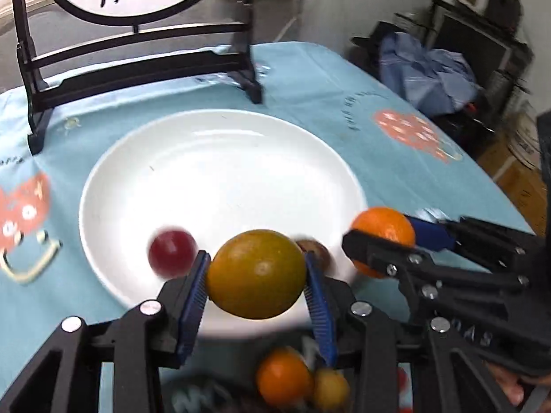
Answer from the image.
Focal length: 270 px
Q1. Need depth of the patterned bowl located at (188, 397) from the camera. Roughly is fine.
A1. The patterned bowl located at (188, 397) is at a depth of 136mm.

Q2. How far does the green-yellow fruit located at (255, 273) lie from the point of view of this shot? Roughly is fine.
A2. The camera is separated from the green-yellow fruit located at (255, 273) by 97mm.

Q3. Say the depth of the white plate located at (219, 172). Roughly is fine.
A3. The distance from the camera to the white plate located at (219, 172) comes out to 282mm.

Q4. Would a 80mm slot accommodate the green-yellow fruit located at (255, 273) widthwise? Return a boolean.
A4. true

